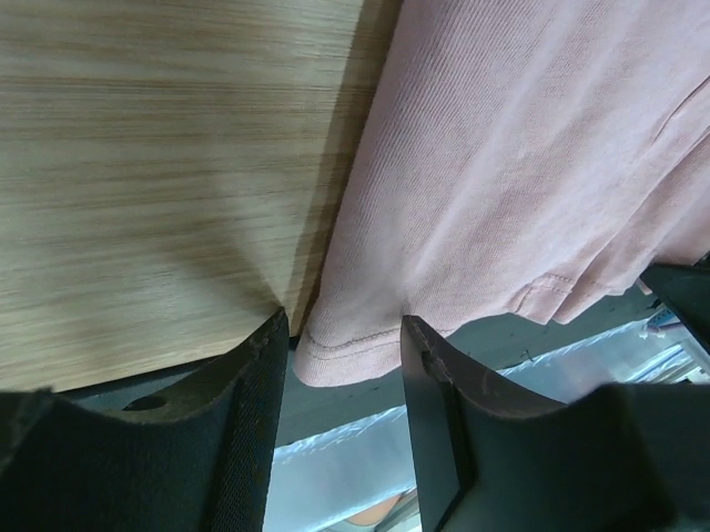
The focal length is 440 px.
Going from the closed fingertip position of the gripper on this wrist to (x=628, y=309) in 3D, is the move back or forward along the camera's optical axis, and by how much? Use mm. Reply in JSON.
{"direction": "forward", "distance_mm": 190}

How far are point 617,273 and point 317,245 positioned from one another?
163mm

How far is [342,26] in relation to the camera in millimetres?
77

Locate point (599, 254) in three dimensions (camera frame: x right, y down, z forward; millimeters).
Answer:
(113, -7, 200)

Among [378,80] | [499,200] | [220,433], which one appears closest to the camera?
[220,433]

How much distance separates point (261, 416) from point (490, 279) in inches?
4.08

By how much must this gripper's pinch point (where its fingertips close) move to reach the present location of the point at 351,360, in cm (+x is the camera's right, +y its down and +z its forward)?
(0.2, 1.5, 0.7)

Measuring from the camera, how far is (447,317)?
0.17 meters

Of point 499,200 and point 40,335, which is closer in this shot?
point 40,335

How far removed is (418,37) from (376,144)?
0.077 feet

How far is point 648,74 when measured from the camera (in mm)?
122

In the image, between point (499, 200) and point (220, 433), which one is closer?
point (220, 433)

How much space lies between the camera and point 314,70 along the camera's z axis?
0.08 meters

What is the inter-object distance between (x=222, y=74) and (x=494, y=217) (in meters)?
0.09

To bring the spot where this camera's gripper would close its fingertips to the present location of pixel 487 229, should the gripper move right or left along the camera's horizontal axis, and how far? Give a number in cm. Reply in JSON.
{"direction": "right", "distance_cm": 4.6}

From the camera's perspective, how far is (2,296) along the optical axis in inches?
3.63

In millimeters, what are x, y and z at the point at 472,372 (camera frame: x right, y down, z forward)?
(25, 22, 92)

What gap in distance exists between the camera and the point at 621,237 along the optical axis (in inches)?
7.73

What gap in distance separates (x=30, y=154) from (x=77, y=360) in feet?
0.22

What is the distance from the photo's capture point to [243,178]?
95mm

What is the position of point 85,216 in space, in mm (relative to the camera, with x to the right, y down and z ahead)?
(-54, -10, 86)

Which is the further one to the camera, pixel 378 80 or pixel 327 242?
pixel 327 242

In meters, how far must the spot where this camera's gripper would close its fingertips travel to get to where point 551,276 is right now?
0.10

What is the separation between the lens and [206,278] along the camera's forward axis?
115 millimetres

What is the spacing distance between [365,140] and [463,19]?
31 millimetres

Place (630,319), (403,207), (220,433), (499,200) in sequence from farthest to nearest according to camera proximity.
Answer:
(630,319)
(499,200)
(403,207)
(220,433)

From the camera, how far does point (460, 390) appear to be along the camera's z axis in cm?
8.0
